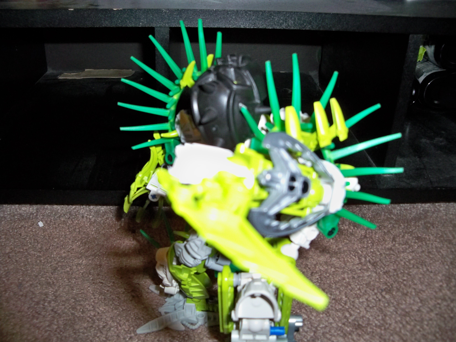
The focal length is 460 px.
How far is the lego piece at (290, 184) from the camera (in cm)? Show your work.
Edges: (280, 132), (280, 236)
Real size: about 4.3 cm
Size in pixels = 236 - 132 = 104 px
Depth = focal length * real size / size in pixels = 460 * 4.3 / 104 = 19.0 cm
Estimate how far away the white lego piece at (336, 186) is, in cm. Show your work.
Edges: (325, 160), (333, 213)
Real size: about 2.3 cm
Size in pixels = sqrt((333 - 325)^2 + (213 - 160)^2) = 54 px
Depth = focal length * real size / size in pixels = 460 * 2.3 / 54 = 19.6 cm
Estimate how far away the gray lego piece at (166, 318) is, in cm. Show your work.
Edges: (136, 330), (196, 318)
Real size: about 4.5 cm
Size in pixels = sqrt((196 - 136)^2 + (330 - 318)^2) = 61 px
Depth = focal length * real size / size in pixels = 460 * 4.5 / 61 = 33.9 cm
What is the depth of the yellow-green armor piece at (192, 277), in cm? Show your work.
Edges: (171, 245), (216, 310)
Real size: about 6.3 cm
Size in pixels = sqrt((216 - 171)^2 + (310 - 245)^2) = 79 px
Depth = focal length * real size / size in pixels = 460 * 6.3 / 79 = 36.7 cm
